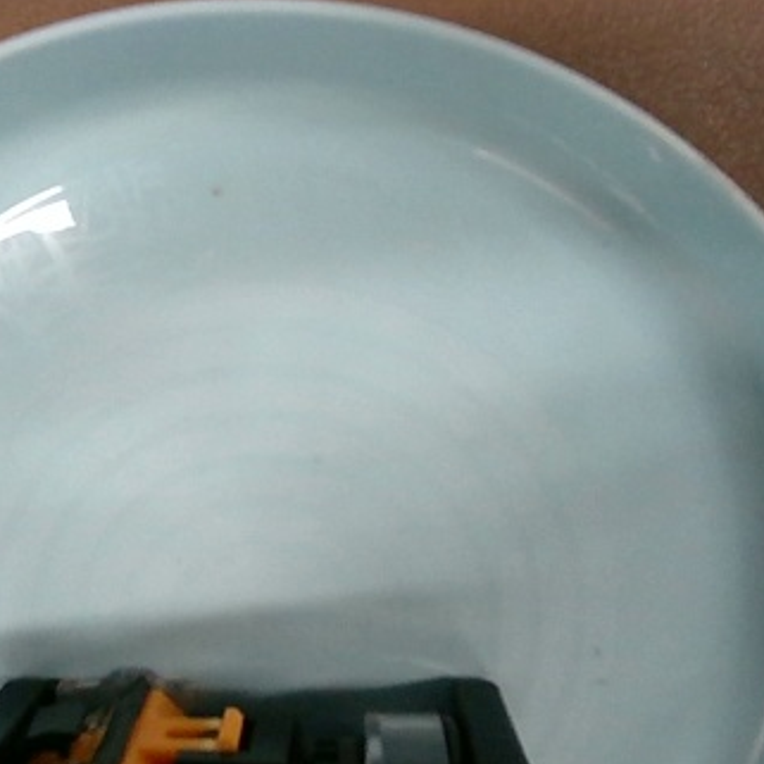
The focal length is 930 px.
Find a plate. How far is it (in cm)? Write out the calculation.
Position in the image: (258, 343)
Opposite edges: (258, 685), (273, 0)
Size in the image = √((273 - 258)² + (685 - 0)²) = 685 px
Actual size ≈ 10.1 cm
Depth = focal length · actual size / size in the image = 930 · 10.1 / 685 = 13.7 cm
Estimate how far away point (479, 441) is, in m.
0.137
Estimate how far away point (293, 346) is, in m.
0.134
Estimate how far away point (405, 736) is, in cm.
13.1
